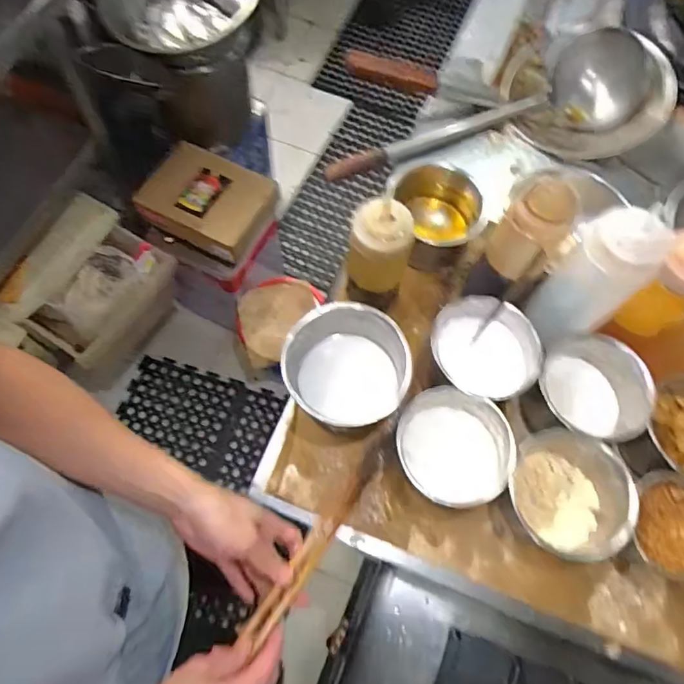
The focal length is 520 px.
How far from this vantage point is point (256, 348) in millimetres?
1249

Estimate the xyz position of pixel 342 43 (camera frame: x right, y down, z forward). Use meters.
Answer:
(0.003, -1.061, 1.835)

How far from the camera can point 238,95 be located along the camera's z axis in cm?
126.0

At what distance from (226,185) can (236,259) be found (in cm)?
17.3

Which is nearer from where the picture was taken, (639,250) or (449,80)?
(639,250)

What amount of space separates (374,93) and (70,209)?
118.6cm

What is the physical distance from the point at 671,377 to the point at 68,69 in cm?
111.6

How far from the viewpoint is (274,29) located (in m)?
1.927

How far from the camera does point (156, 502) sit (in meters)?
0.461

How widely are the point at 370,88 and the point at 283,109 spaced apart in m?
0.336

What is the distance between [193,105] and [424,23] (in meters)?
1.443

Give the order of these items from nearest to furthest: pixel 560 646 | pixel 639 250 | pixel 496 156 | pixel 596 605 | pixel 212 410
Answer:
1. pixel 639 250
2. pixel 596 605
3. pixel 560 646
4. pixel 496 156
5. pixel 212 410

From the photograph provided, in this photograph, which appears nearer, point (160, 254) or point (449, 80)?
point (449, 80)

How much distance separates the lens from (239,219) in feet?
3.776

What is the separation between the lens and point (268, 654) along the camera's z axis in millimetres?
449

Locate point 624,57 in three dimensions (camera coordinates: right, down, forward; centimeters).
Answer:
(43.2, -43.5, 79.1)

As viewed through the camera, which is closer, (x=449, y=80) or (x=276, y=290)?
(x=449, y=80)

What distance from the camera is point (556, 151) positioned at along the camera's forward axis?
0.793m

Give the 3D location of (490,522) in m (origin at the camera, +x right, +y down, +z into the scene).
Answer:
(0.169, 0.205, 0.588)

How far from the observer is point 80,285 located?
1.060 m

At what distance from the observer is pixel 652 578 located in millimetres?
558

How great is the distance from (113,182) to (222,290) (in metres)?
0.345

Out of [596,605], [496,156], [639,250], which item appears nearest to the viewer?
[639,250]
